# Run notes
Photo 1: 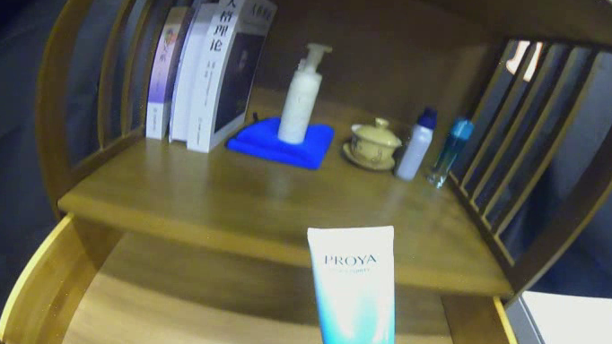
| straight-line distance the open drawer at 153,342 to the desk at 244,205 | 204 mm. |
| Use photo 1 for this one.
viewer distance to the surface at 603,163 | 173 mm. |
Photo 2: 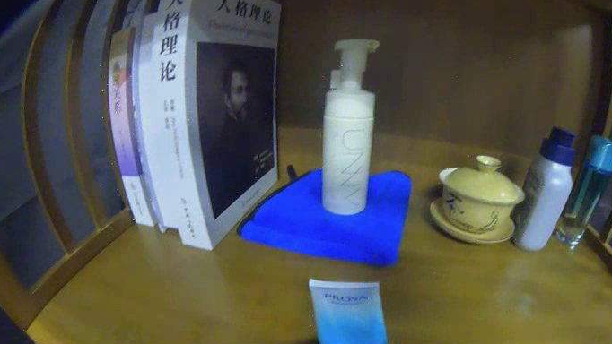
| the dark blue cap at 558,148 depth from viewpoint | 179 mm. |
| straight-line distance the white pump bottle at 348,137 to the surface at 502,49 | 221 mm. |
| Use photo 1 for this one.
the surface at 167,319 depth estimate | 267 mm. |
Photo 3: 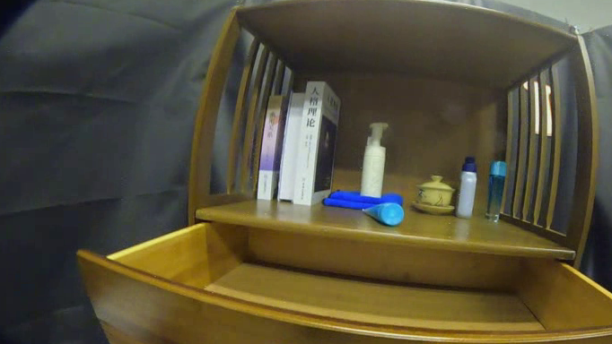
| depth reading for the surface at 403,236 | 313 mm. |
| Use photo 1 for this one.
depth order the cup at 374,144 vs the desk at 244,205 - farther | The cup. |
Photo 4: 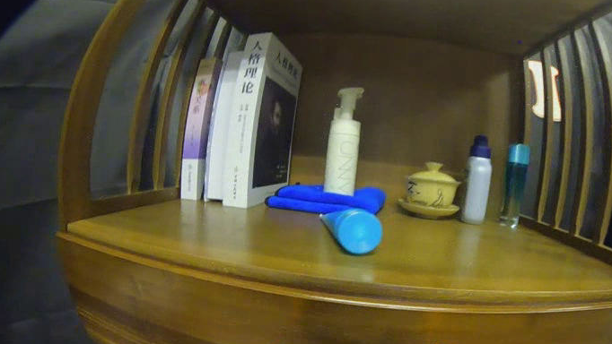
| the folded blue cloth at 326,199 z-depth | 356 mm. |
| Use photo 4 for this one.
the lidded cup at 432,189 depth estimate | 349 mm. |
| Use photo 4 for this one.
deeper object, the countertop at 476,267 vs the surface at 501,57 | The surface at 501,57. |
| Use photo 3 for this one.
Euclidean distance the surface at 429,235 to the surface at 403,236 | 36 mm. |
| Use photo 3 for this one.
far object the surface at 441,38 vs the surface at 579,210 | The surface at 441,38. |
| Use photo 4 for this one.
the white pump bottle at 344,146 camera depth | 394 mm. |
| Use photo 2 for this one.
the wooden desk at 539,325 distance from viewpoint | 127 mm. |
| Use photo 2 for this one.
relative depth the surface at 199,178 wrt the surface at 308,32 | -86 mm. |
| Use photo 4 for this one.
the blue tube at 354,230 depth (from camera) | 195 mm. |
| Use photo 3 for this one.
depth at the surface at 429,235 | 318 mm. |
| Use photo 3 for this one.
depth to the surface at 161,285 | 159 mm. |
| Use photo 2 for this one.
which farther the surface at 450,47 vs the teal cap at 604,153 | The surface at 450,47. |
